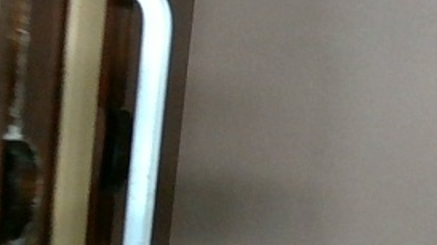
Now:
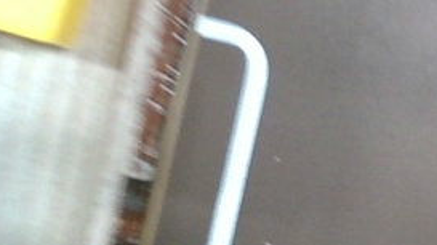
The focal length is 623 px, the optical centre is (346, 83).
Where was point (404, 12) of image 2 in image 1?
out of view
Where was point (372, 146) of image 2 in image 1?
out of view
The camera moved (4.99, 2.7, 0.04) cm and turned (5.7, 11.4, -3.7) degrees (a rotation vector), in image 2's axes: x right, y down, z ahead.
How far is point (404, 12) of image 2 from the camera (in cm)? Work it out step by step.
Match in image 1: out of view, so can't triangulate
Estimated depth: about 41.3 cm
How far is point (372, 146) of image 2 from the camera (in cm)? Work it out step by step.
Match in image 1: out of view, so can't triangulate
Estimated depth: about 40.9 cm
